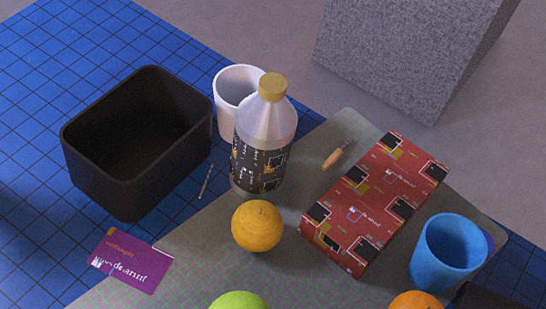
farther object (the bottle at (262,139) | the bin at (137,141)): The bin.
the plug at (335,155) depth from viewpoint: 780 millimetres.
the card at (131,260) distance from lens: 664 millimetres.
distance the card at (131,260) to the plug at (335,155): 297 millimetres.
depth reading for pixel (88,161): 637 millimetres.
